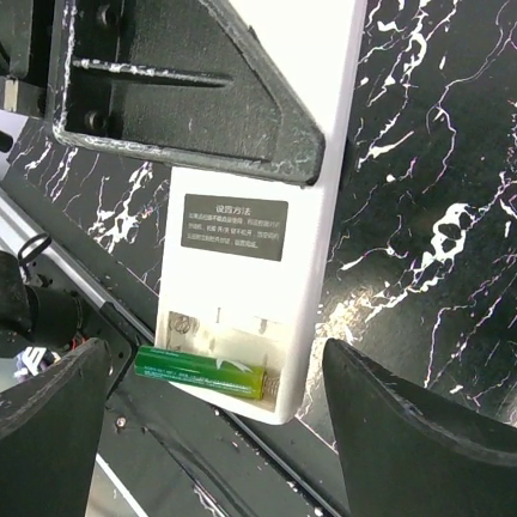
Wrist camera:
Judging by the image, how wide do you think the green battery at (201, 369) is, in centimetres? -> ~1.0 centimetres.
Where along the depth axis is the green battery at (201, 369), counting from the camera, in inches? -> ~5.8 inches.
